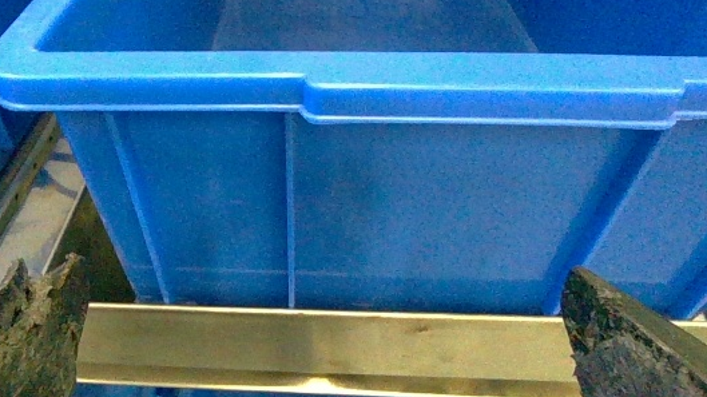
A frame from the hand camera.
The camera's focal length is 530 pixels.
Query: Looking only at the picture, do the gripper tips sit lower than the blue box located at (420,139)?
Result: Yes
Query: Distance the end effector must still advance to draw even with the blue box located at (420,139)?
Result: Approximately 9.4 centimetres
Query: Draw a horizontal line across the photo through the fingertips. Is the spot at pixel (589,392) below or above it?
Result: Below
